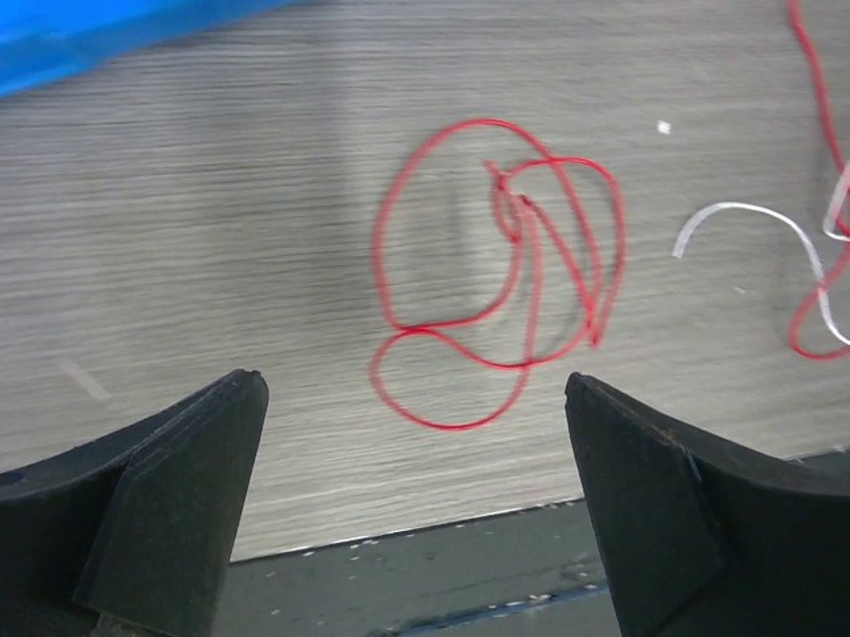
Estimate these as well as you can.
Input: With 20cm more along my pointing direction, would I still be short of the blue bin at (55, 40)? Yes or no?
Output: no
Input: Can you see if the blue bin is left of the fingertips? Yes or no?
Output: yes
